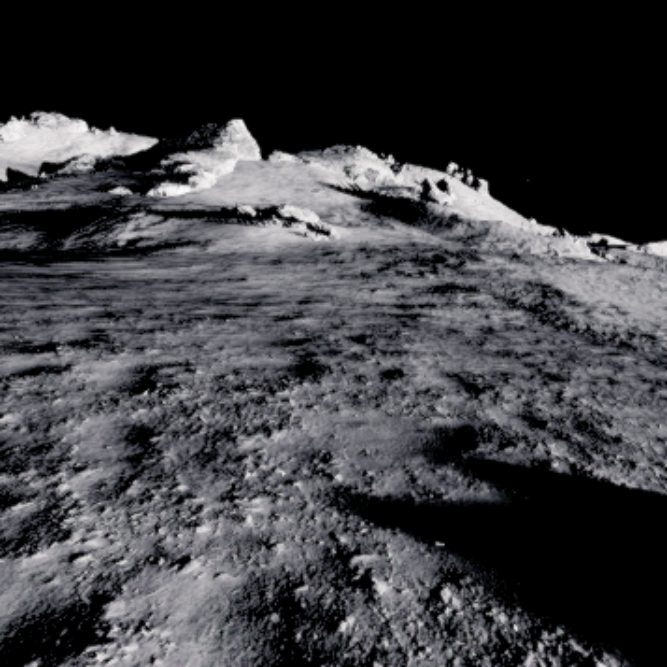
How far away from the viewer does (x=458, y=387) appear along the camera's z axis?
302 inches

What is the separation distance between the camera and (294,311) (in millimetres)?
13093

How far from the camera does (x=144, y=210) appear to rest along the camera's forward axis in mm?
36733

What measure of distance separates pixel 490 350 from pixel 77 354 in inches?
286

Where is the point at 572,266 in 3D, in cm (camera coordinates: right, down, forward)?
(1500, -429, 3743)

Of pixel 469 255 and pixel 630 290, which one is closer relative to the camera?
pixel 630 290

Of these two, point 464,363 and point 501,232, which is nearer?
point 464,363

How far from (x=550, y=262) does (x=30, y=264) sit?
30069 millimetres

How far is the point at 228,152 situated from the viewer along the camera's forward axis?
2985 inches

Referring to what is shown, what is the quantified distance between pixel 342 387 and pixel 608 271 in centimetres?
3473

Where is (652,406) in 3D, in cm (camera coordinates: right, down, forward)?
(436, 97, 824)

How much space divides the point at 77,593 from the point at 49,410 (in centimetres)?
257

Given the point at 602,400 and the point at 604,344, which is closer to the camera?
the point at 602,400

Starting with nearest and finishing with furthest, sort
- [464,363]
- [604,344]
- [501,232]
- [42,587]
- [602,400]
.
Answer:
[42,587], [602,400], [464,363], [604,344], [501,232]

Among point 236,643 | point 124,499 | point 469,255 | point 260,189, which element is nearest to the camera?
point 236,643

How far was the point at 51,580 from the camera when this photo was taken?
9.29 feet

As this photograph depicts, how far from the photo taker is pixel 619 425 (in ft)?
22.8

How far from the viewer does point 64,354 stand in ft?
22.2

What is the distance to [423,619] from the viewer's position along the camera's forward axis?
2908 mm

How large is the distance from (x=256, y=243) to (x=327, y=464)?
26.9m

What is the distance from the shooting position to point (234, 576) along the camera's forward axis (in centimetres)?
306

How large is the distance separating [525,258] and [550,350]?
2716 centimetres

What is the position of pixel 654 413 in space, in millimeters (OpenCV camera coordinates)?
(4148, 1018, 7794)
